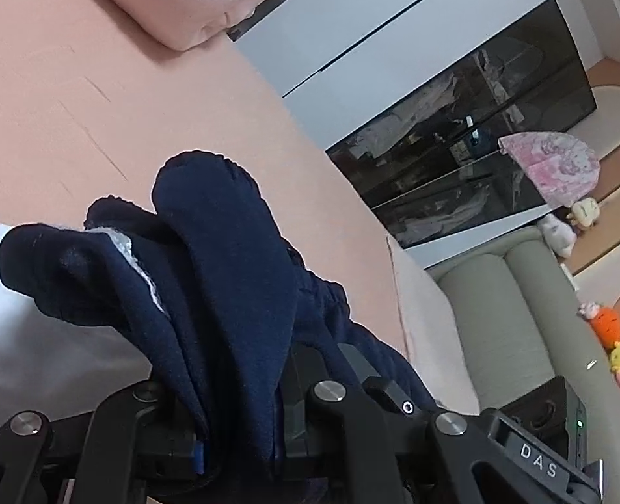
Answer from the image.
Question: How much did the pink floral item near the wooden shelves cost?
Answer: Can't tell from a photo.

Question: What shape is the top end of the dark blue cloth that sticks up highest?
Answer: It is a rounded, bulging fold.

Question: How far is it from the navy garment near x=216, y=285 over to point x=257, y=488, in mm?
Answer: 54

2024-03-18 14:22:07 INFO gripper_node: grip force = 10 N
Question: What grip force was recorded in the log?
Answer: The log recorded a grip force of 10 N.

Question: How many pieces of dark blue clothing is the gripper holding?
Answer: It appears to be holding one.

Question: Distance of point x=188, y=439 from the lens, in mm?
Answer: 74

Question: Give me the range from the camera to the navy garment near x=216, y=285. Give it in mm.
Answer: 91

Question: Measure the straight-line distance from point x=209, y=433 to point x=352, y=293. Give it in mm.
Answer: 899

